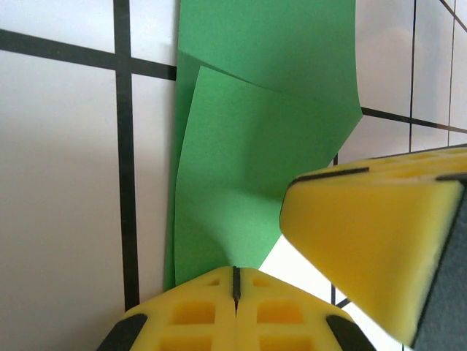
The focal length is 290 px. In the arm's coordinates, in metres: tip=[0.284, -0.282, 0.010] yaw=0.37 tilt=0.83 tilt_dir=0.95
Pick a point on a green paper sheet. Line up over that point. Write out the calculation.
Green paper sheet: pixel (292, 47)
Where the gripper would land: (236, 282)
Gap right in the image ~ 0.031 m
Gap up in the image ~ 0.083 m
Image right, in the arm's axes = (cos(yaw), sin(yaw)) = (cos(0.37), sin(0.37)) = (0.932, 0.362)
Image up, in the arm's axes = (-sin(yaw), cos(yaw)) = (-0.362, 0.932)
Move = gap right * image right + gap up * image up = 0.031 * (0.932, 0.362) + 0.083 * (-0.362, 0.932) = (-0.001, 0.089) m
Goal = tip + move = (0.284, -0.282) + (-0.001, 0.089) = (0.283, -0.193) m
Length of the move = sqrt((-0.001)**2 + 0.089**2) = 0.089 m
Lined up already (within 0.02 m)? 0.089 >= 0.02, so no
